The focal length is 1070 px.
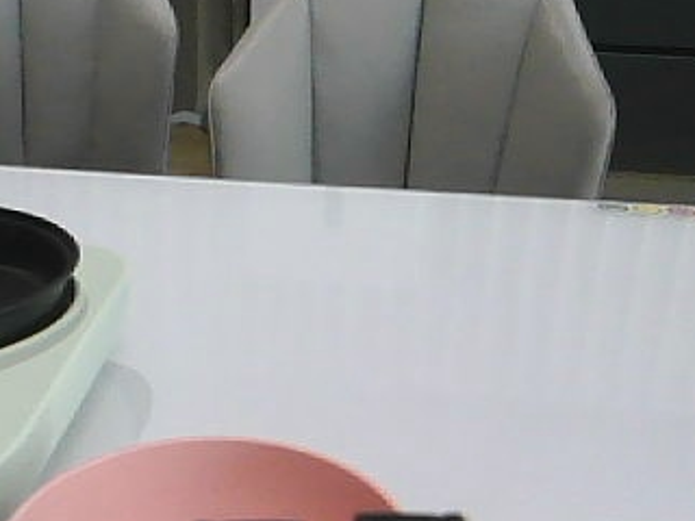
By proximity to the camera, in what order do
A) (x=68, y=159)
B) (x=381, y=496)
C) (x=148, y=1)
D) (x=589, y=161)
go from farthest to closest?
(x=68, y=159) > (x=148, y=1) > (x=589, y=161) > (x=381, y=496)

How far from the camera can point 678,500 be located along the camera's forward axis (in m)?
0.488

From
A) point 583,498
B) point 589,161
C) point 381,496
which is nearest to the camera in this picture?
point 381,496

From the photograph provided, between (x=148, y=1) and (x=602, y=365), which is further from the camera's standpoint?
(x=148, y=1)

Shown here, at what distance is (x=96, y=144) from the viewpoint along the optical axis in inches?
70.05

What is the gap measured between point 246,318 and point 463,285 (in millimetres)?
158

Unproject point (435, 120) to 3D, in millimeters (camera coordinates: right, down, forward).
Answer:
(109, -174, 1349)

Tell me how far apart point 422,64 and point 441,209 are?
1.713 ft

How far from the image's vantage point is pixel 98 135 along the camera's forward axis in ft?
5.825

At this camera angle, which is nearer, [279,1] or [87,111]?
[279,1]

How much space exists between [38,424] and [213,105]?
901mm

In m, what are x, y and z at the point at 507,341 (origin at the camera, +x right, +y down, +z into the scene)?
(0.095, 0.049, 0.638)

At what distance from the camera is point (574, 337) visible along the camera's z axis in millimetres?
650

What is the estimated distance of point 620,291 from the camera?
0.722 m

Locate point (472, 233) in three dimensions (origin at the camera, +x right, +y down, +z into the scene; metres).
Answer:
(0.095, -0.020, 0.820)

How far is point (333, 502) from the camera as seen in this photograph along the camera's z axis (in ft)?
1.257

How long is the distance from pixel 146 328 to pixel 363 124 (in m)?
0.773

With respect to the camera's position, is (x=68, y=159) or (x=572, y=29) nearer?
(x=572, y=29)

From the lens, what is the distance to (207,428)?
1.704 ft

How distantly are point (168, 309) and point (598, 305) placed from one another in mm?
277

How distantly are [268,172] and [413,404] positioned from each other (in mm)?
785

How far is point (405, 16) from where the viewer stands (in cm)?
135.7

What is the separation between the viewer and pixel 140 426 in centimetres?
51.6
